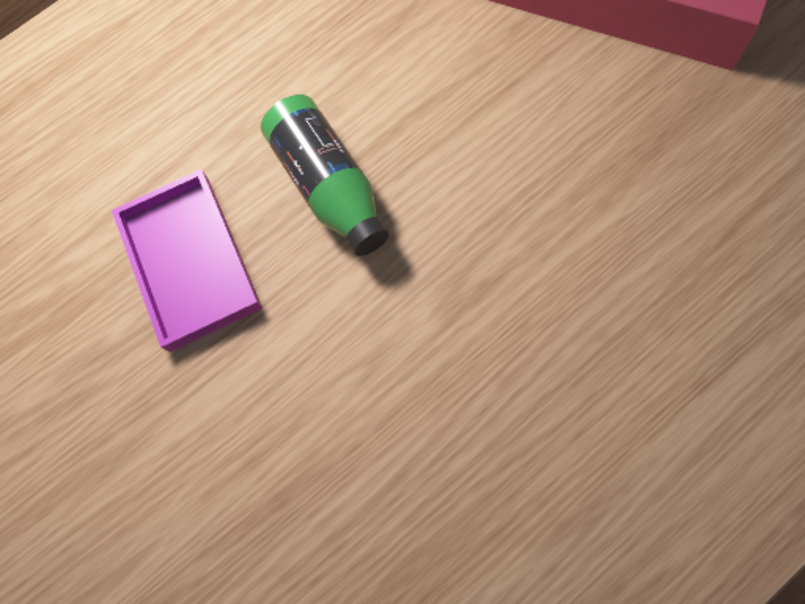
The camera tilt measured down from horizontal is 71 deg.
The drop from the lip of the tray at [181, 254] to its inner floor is 1 cm.
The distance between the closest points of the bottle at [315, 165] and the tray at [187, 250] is 6 cm.
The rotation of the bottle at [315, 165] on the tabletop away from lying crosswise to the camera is 58 deg.
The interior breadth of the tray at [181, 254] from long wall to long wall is 7 cm.
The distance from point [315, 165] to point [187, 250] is 13 cm.
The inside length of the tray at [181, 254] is 12 cm.
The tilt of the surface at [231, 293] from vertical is 90 deg.
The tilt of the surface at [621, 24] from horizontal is 90 deg.
